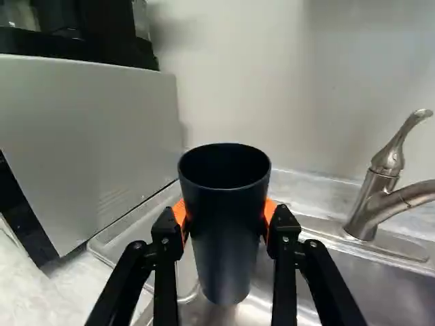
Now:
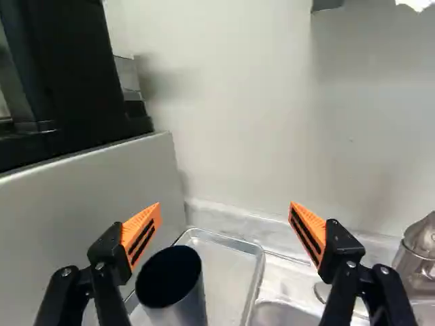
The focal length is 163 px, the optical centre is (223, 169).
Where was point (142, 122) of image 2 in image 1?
[149, 60]
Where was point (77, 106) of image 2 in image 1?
[98, 24]
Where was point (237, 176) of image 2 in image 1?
[233, 126]
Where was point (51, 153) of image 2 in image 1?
[74, 57]
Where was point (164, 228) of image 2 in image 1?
[163, 163]
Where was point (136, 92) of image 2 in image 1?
[146, 31]
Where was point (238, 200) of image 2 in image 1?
hidden
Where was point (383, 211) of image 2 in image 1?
[358, 156]
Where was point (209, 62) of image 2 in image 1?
[214, 11]
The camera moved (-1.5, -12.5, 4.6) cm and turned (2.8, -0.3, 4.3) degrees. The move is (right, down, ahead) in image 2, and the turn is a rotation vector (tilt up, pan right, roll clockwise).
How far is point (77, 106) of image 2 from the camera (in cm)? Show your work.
In image 1: (98, 24)
Lens distortion: too large to triangulate
Depth ≈ 23.8 cm
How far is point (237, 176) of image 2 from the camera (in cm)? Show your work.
In image 1: (233, 126)
Lens distortion: small
With the camera's turn undone = (233, 126) rotated by (-2.8, 0.3, -4.3) degrees = (231, 134)
Disparity in y = 134 − 176 = -42 px
Pixels from centre = 134 − 169 = -35 px
Depth = (focal length × move down − pixels from centre × move ahead) ÷ disparity = (163 × (-12.5) − (-35) × 4.6) ÷ (-42) = (-2037.5 − (-161)) ÷ (-42) = -1876.5 ÷ (-42) = 44.7 cm
